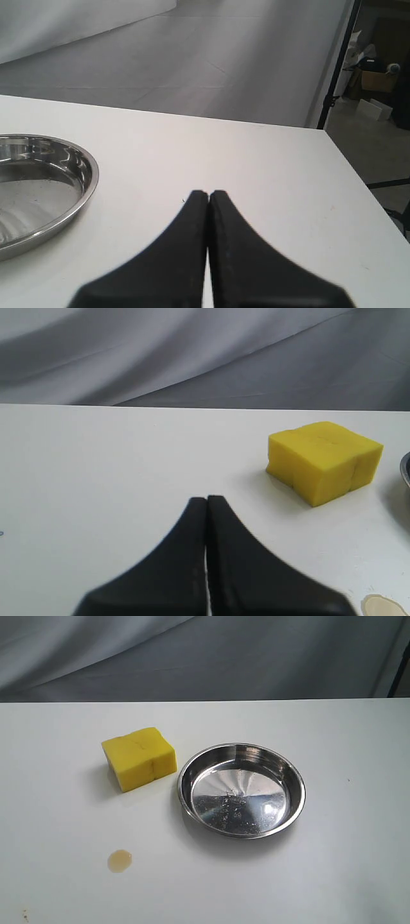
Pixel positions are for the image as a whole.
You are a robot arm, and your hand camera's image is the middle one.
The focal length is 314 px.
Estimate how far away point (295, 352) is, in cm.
119.9
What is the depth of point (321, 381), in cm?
126.6
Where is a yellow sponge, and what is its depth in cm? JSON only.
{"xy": [324, 460], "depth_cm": 39.2}
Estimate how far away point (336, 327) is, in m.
1.171
